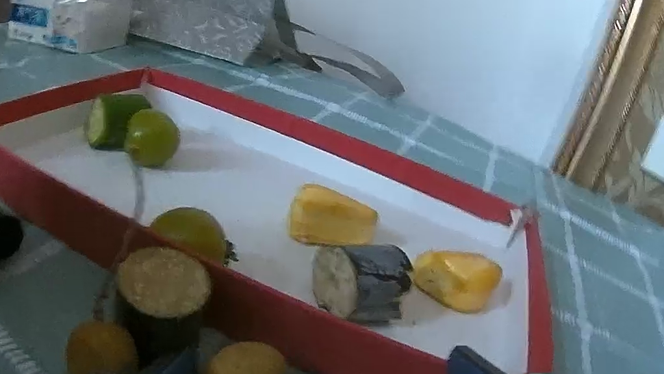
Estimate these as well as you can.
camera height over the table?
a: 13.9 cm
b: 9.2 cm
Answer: a: 13.9 cm
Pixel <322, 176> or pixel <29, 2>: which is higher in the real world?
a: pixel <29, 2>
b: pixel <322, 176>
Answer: a: pixel <29, 2>
